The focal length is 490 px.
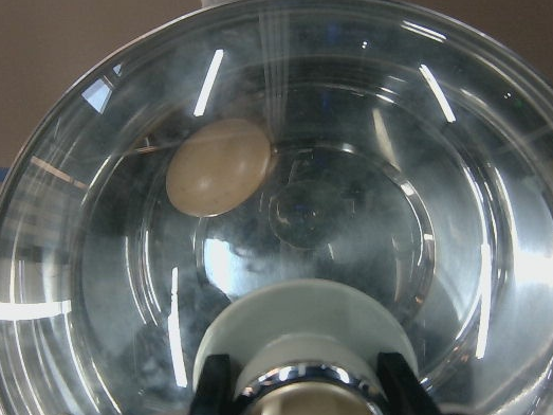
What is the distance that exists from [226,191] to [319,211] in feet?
0.188

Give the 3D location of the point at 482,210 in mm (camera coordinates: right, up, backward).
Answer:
(95, -1, -226)

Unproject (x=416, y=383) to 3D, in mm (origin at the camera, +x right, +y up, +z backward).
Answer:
(37, -47, -130)

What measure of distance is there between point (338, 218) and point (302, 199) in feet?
0.074

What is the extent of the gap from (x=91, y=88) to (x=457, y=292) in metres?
0.193

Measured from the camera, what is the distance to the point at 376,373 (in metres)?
0.144

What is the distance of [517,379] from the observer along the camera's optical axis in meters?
0.213

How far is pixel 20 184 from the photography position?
172mm

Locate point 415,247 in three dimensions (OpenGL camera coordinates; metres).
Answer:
(0.074, -0.021, -0.261)

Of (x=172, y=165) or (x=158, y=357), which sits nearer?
(x=172, y=165)

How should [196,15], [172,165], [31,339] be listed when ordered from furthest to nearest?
[172,165]
[31,339]
[196,15]

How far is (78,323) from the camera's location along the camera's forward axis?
206 millimetres

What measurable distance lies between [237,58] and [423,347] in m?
0.175

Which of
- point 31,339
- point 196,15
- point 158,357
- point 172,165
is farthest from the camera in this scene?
point 158,357

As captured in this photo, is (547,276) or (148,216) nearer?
(547,276)

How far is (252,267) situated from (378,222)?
0.242 ft

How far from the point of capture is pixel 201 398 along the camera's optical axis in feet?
0.416

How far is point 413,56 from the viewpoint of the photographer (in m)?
0.176

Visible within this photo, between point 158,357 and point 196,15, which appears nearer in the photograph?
point 196,15

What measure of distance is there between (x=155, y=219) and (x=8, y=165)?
0.155 meters

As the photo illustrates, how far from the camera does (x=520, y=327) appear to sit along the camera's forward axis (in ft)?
0.699

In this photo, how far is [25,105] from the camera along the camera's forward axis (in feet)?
1.019

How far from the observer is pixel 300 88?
0.206 m
